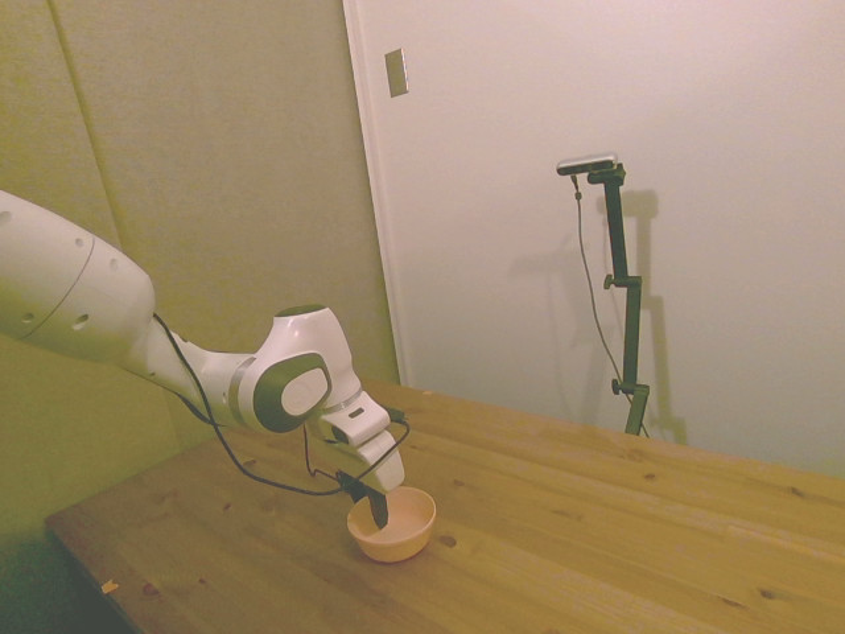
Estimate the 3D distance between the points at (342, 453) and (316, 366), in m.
0.168
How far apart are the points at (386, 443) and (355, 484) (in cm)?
15.6
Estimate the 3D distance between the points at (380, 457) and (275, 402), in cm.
16.1
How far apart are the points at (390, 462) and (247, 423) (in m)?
0.187
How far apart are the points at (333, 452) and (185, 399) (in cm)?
21.8
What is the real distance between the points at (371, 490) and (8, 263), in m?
0.498
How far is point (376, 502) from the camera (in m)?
0.734
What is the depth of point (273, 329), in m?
0.645
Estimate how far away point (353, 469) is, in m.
0.720
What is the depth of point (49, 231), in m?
0.414
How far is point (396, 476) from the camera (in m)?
0.675
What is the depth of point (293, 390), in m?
0.600
